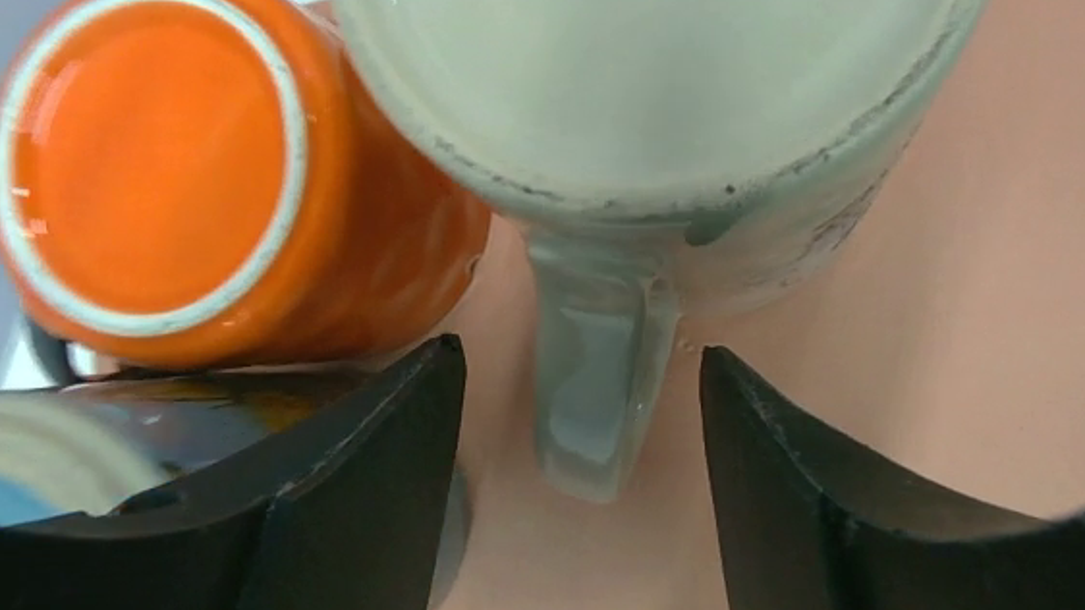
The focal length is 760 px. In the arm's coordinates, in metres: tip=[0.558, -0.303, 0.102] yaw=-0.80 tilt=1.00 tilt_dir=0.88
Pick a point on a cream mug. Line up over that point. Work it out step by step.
Cream mug: at (668, 24)
Where the gripper would land: (576, 360)
Error right in the image ≈ 0.025 m
Error up in the image ≈ 0.034 m
Image right, in the arm's axes = (cos(yaw), sin(yaw)) = (cos(-0.80), sin(-0.80)) = (0.697, -0.717)
Image up, in the arm's axes = (-sin(yaw), cos(yaw)) = (0.717, 0.697)
Move = error right × image right + error up × image up = 0.025 × (0.697, -0.717) + 0.034 × (0.717, 0.697) = (0.042, 0.006) m
Target = tip + move = (0.558, -0.303) + (0.042, 0.006) = (0.600, -0.297) m
Length of the move = √(0.042² + 0.006²) = 0.042 m
Already lined up (within 0.02 m)? 0.042 ≥ 0.02, so no
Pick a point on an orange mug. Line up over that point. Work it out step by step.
Orange mug: at (213, 205)
Where the gripper would land: (576, 360)
Error right in the image ≈ -0.065 m
Error up in the image ≈ 0.029 m
Image right, in the arm's axes = (cos(yaw), sin(yaw)) = (cos(-0.80), sin(-0.80)) = (0.697, -0.717)
Image up, in the arm's axes = (-sin(yaw), cos(yaw)) = (0.717, 0.697)
Move = error right × image right + error up × image up = -0.065 × (0.697, -0.717) + 0.029 × (0.717, 0.697) = (-0.025, 0.067) m
Target = tip + move = (0.558, -0.303) + (-0.025, 0.067) = (0.533, -0.236) m
Length of the move = √((-0.025)² + 0.067²) = 0.072 m
Already lined up (within 0.02 m)? 0.072 ≥ 0.02, so no
